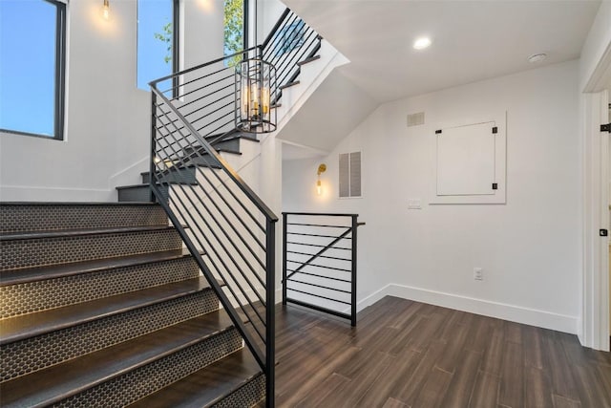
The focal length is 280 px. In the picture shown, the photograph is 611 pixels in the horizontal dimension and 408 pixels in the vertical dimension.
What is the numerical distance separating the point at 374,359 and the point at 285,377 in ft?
2.41

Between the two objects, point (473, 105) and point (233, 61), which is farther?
point (233, 61)

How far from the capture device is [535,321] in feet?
9.61

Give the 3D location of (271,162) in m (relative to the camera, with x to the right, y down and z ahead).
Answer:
(-0.41, -0.50, 3.39)

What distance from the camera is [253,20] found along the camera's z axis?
5.18 metres

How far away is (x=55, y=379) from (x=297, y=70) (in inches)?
132

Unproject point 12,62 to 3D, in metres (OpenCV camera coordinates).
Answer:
(-2.81, -1.36, 2.69)

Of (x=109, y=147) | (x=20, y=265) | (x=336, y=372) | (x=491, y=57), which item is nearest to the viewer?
(x=20, y=265)

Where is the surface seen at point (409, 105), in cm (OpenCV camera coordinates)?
(140, -133, 378)

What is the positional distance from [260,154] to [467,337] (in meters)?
2.90

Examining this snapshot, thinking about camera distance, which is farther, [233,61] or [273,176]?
[233,61]

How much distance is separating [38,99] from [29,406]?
3036mm

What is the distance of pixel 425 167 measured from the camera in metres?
3.64

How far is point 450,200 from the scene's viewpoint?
3445 mm

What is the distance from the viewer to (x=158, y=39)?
372 centimetres

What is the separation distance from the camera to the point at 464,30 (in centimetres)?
230

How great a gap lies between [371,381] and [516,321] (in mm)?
2088

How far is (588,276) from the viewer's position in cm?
250

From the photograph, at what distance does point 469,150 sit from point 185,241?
3.22 meters

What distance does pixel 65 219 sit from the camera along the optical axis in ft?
6.32

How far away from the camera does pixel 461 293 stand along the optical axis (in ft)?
11.0

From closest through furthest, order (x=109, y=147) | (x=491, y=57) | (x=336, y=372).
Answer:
(x=336, y=372), (x=491, y=57), (x=109, y=147)
